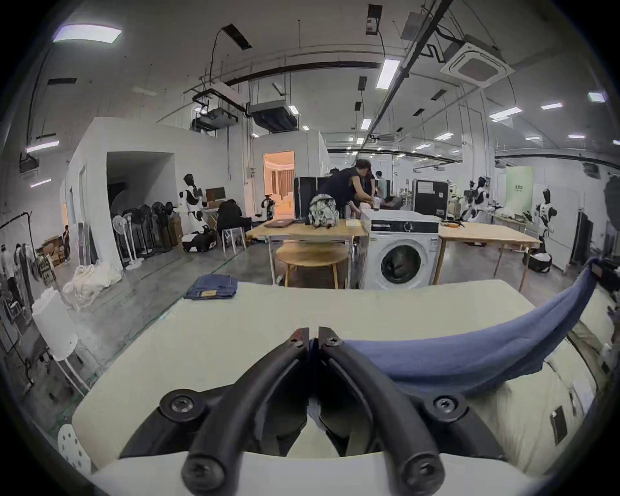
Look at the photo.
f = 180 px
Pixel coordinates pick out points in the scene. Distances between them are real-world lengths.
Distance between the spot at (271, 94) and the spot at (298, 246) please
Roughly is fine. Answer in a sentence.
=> The distance of the spot at (271, 94) from the spot at (298, 246) is about 23 feet.
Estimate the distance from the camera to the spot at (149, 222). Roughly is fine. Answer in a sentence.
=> From where the picture was taken, the spot at (149, 222) is about 11 feet away.
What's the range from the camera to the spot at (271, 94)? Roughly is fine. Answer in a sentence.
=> The spot at (271, 94) is at a depth of 18 feet.
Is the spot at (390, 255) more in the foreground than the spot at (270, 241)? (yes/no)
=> Yes.
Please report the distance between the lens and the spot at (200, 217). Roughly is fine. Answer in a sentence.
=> Relative to the camera, the spot at (200, 217) sits at a depth of 10 feet.
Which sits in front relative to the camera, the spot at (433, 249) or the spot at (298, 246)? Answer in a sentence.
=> In this photo, of the spot at (433, 249) and the spot at (298, 246), the one closer to the camera is the spot at (433, 249).
